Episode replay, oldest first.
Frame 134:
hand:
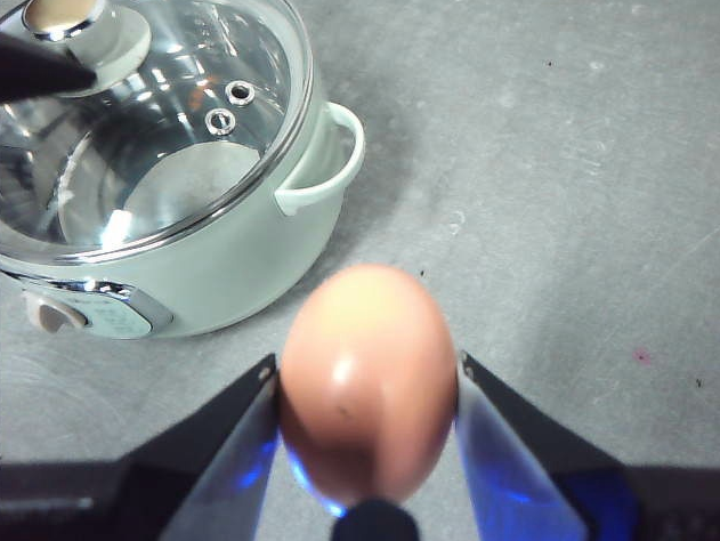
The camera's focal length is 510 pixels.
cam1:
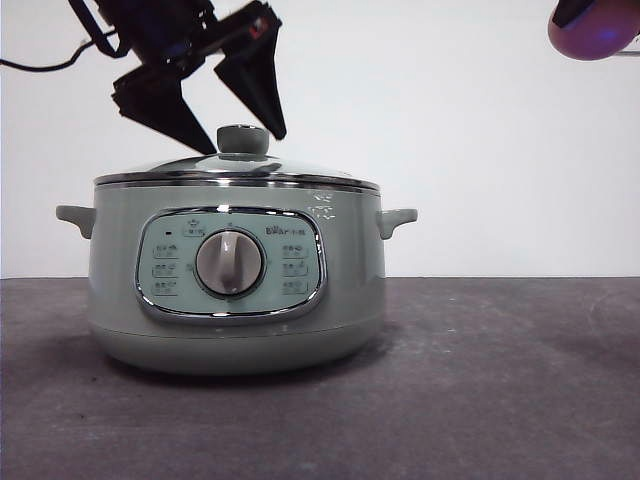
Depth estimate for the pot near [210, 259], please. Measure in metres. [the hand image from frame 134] 0.292
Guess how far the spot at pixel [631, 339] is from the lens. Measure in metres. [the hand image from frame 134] 0.352
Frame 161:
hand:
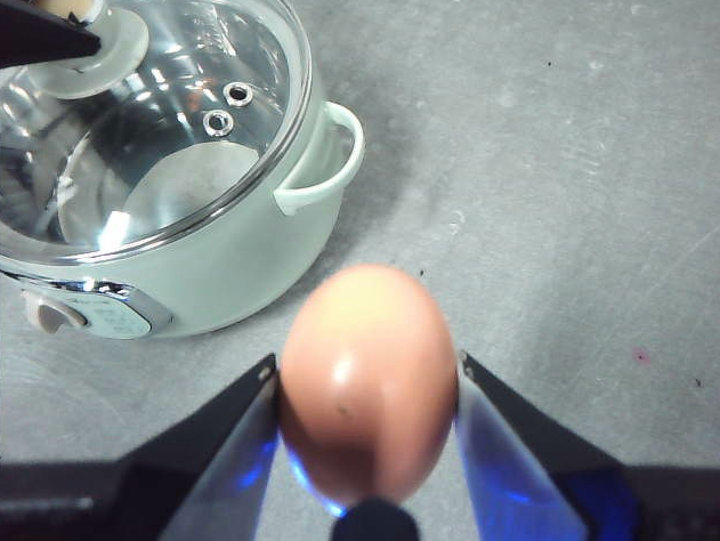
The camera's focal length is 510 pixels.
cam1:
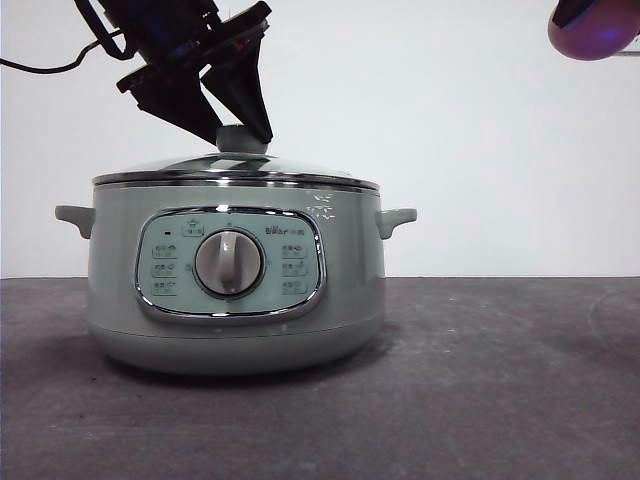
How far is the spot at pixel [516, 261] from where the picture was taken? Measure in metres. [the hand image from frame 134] 0.387
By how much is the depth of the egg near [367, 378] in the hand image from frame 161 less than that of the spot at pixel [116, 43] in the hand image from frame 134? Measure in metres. 0.177
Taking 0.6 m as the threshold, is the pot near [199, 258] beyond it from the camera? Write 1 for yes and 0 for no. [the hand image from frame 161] 0
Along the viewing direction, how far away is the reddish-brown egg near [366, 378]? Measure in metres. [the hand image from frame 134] 0.103
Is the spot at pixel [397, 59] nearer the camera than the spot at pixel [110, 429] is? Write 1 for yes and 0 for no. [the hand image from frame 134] 0
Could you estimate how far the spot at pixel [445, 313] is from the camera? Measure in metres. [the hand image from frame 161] 0.376
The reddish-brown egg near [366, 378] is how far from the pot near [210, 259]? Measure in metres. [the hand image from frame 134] 0.209
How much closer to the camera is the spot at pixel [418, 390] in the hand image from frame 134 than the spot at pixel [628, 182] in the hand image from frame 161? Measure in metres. 0.300
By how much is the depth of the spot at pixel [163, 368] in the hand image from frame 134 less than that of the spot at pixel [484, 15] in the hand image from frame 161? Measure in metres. 0.123
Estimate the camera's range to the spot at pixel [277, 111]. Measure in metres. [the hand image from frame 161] 0.378
